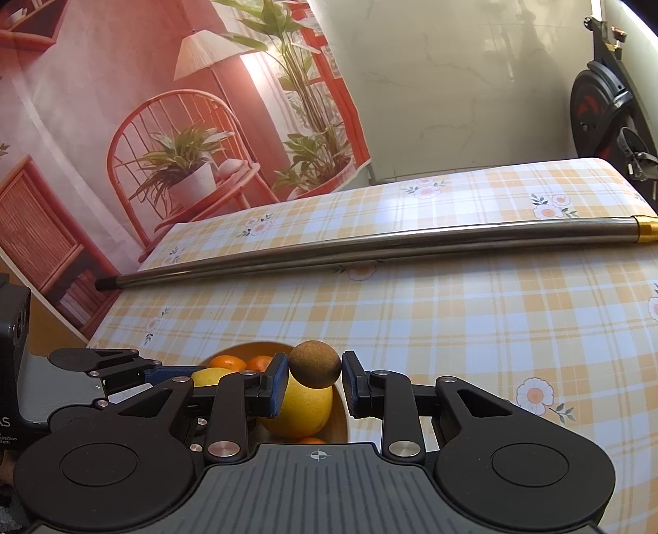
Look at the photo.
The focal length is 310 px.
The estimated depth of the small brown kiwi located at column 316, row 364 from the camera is 132mm.
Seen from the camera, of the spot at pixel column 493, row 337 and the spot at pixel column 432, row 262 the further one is the spot at pixel column 432, row 262.
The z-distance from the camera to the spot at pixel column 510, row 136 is 1051mm.
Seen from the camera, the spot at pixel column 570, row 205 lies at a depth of 270mm.
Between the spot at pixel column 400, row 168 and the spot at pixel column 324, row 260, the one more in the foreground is the spot at pixel column 324, row 260.
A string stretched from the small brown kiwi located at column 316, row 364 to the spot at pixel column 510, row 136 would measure 1453mm.
